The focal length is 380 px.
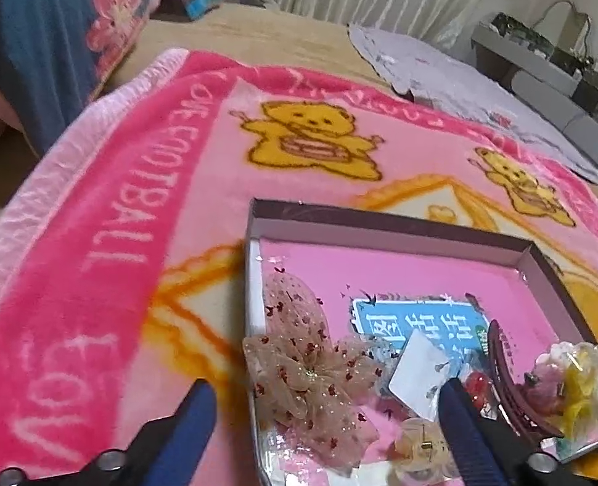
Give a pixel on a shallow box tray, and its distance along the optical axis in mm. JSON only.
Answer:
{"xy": [387, 219], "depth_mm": 325}

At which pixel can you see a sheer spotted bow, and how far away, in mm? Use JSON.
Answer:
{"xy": [307, 374], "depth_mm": 197}

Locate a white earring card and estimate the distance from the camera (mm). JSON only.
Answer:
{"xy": [424, 367], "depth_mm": 232}

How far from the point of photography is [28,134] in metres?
0.283

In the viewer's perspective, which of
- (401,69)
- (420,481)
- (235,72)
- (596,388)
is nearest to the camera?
(420,481)

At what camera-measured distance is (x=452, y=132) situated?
63.9cm

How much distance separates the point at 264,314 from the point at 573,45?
11.293ft

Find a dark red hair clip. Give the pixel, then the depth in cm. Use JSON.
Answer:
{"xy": [510, 386], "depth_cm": 22.5}

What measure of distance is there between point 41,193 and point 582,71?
2.757 m

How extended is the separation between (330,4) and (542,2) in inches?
69.27

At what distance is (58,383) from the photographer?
184mm

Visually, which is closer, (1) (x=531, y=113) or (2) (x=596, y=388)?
(2) (x=596, y=388)

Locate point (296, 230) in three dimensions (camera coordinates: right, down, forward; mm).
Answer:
(-2, -11, 314)

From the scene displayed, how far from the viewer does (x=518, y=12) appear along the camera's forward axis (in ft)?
7.530

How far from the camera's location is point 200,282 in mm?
268

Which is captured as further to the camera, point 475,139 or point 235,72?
point 475,139

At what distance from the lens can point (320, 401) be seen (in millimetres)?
186

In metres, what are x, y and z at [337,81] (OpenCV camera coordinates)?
(0.064, -0.288, 0.631)

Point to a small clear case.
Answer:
(418, 448)

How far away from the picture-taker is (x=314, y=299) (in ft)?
0.740

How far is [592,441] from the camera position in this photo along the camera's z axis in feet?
0.703

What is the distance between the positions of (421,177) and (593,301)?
0.284m
